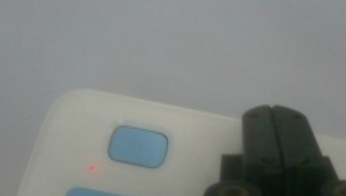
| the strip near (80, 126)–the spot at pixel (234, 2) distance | 8.7 cm |
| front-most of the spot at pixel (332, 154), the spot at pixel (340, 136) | The spot at pixel (332, 154) |
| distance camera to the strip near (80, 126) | 12.0 cm |
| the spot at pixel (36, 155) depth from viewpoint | 11.9 cm |
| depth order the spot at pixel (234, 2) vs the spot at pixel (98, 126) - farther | The spot at pixel (234, 2) |
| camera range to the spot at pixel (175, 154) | 11.2 cm |
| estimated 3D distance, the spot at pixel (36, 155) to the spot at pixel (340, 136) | 11.1 cm |
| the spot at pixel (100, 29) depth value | 16.4 cm |
